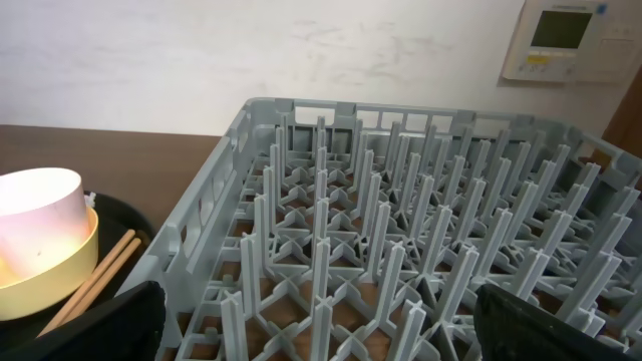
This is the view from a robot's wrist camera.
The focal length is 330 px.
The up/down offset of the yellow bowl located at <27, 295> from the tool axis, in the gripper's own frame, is 11 centimeters down.
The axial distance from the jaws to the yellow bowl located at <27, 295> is 12 centimeters.
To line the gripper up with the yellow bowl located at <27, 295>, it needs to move 23 centimeters to the left.
